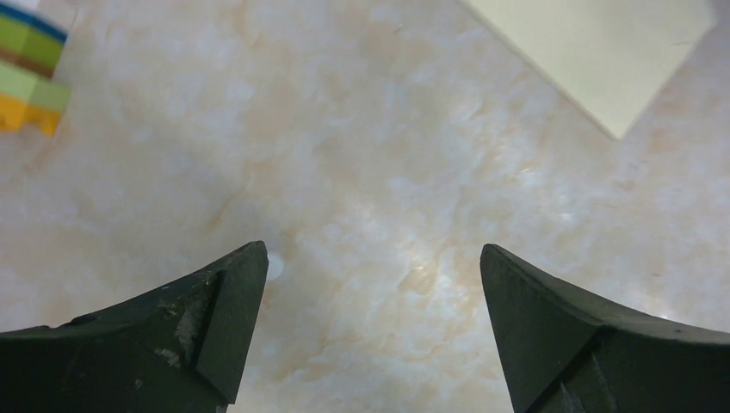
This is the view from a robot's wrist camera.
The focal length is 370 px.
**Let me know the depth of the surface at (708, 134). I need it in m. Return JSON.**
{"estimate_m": 0.318}

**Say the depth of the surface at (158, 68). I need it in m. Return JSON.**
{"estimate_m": 0.283}

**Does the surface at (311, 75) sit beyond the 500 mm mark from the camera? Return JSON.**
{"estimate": false}

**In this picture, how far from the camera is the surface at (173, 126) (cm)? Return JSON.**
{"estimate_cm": 28.5}

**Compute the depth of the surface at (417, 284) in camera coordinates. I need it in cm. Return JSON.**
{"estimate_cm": 30.3}

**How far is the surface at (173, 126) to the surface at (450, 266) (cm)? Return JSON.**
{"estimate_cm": 24.5}

